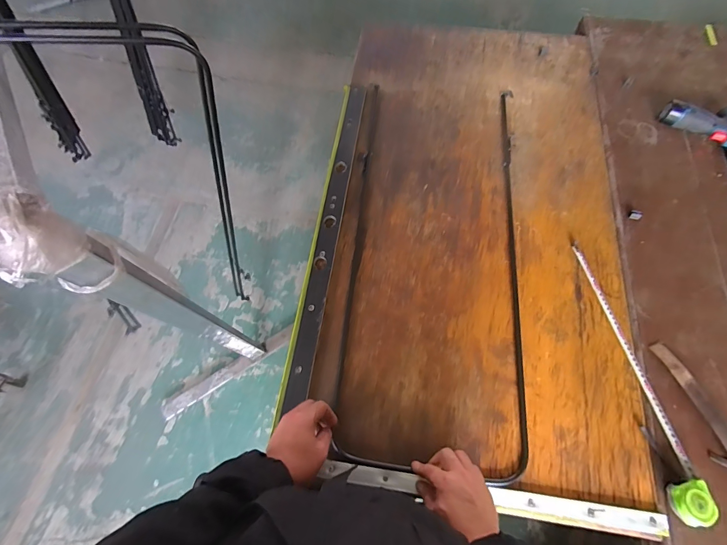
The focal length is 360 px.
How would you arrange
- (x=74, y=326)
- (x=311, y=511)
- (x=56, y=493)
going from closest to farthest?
(x=311, y=511), (x=56, y=493), (x=74, y=326)

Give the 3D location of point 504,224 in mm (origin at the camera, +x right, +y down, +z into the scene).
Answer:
(308, -106, 786)

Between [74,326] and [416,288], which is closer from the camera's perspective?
[416,288]

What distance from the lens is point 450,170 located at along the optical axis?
85.1 centimetres

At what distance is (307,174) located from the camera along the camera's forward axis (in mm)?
1744

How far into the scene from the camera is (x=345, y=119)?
2.976 feet

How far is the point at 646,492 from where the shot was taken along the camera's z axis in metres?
0.580

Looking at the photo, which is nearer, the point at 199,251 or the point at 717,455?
the point at 717,455

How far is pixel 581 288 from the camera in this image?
72.7 cm

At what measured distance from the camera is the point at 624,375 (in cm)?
65.4

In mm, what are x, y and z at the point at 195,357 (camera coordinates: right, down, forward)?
(-662, 335, 1417)

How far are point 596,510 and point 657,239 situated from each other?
55.1 cm

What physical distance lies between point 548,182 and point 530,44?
47.7cm

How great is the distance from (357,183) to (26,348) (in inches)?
61.72

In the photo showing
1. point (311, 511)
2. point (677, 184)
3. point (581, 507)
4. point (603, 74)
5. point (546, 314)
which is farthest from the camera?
point (603, 74)

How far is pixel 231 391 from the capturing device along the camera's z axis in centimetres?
136.1

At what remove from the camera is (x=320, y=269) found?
744 mm

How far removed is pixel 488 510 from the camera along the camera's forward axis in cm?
49.1

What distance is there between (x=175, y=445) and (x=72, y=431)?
0.384 meters

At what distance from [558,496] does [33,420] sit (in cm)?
175.2

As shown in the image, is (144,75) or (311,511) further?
(144,75)

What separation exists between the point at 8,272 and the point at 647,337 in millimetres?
956

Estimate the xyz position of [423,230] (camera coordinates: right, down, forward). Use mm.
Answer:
(131, -92, 784)
